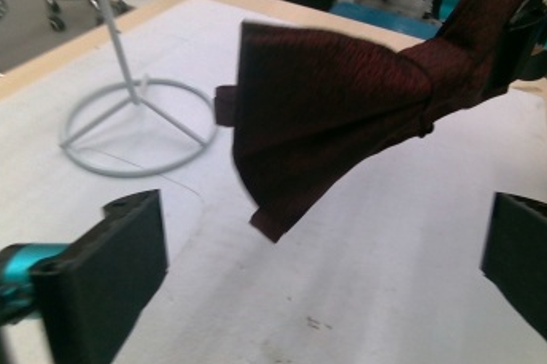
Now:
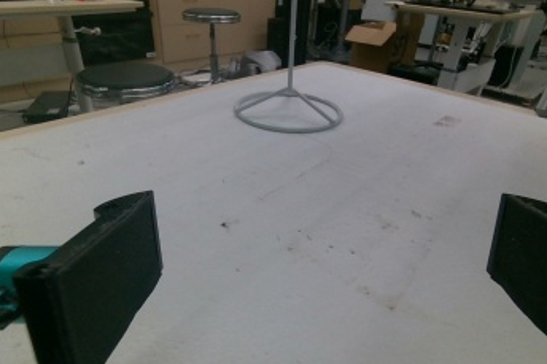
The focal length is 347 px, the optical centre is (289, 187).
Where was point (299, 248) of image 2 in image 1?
out of view
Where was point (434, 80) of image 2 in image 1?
out of view
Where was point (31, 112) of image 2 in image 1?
out of view
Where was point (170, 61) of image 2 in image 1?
out of view
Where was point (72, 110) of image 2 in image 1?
out of view
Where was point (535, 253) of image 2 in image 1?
on the gripper
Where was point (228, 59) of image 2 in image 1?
out of view
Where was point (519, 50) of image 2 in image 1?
out of view
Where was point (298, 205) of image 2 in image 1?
[156, 354]
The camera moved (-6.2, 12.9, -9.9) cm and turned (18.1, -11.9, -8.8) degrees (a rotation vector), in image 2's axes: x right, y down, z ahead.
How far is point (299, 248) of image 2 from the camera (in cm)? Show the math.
In image 1: out of view, so can't triangulate
Estimated depth ≈ 22.7 cm
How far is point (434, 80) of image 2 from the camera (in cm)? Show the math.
In image 1: out of view, so can't triangulate
Estimated depth ≈ 199.4 cm
